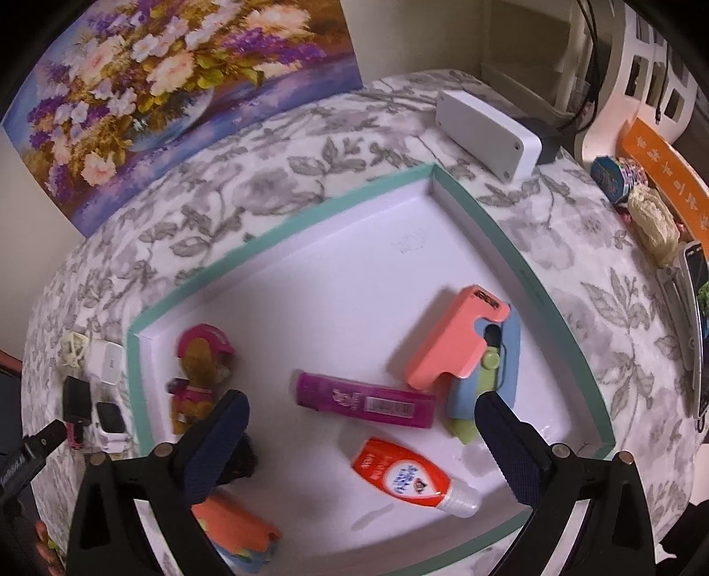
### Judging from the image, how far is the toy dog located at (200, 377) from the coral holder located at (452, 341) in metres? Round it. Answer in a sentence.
distance from the toy dog located at (200, 377) to the coral holder located at (452, 341) is roughly 0.15 m

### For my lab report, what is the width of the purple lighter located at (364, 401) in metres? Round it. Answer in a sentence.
The estimated width of the purple lighter located at (364, 401) is 0.02 m.

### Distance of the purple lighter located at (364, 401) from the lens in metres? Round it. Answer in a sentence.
From the viewpoint of this photo, the purple lighter located at (364, 401) is 0.14 m away.

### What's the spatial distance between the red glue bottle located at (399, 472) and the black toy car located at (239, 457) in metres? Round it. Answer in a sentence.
As the crow flies, the red glue bottle located at (399, 472) to the black toy car located at (239, 457) is 0.09 m.

